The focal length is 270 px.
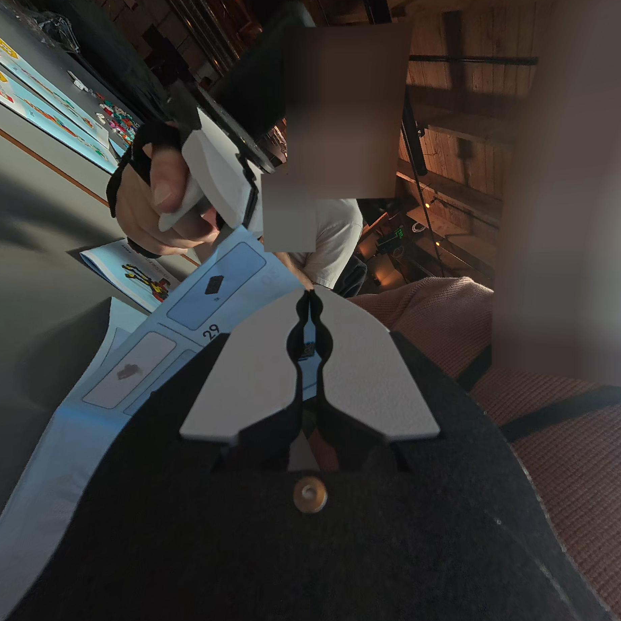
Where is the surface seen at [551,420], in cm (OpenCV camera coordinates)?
(20.0, 9.1, 22.3)

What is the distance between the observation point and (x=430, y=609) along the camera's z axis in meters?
0.04

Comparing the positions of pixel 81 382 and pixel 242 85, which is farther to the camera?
pixel 242 85

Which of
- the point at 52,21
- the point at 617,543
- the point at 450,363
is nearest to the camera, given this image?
the point at 617,543

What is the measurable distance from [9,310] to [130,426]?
0.532ft

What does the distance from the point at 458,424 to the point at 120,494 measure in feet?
0.24

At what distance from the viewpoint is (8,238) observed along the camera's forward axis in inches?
7.57

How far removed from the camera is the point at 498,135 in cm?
297.0

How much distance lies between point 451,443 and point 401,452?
0.039 ft

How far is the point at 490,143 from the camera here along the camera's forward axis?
9.908 ft

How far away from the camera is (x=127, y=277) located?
26.9 cm

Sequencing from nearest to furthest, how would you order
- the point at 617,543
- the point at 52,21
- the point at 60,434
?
the point at 60,434 → the point at 617,543 → the point at 52,21

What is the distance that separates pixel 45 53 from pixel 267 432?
0.98m

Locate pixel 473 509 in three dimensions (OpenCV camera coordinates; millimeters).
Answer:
(29, 35, 48)

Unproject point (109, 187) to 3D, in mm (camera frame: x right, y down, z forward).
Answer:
(-172, -105, 233)

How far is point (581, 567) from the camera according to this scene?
17.4 cm

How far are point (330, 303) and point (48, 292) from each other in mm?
203

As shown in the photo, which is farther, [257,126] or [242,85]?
[257,126]

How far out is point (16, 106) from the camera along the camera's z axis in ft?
1.05

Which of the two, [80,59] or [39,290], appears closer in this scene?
[39,290]

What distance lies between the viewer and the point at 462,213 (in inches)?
193.55

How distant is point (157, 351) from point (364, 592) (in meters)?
0.13

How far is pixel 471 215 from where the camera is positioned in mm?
4684
